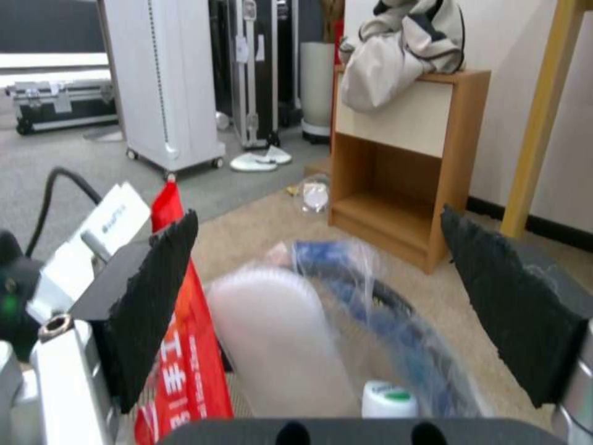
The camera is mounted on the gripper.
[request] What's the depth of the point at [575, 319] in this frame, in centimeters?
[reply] 7.2cm.
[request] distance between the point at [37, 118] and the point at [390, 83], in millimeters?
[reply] 2535mm.
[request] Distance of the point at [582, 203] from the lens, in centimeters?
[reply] 103.1cm.
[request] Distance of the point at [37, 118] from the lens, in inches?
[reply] 85.1in.
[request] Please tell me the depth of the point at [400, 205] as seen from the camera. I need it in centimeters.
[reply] 113.6cm.
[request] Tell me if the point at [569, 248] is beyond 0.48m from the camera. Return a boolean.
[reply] True
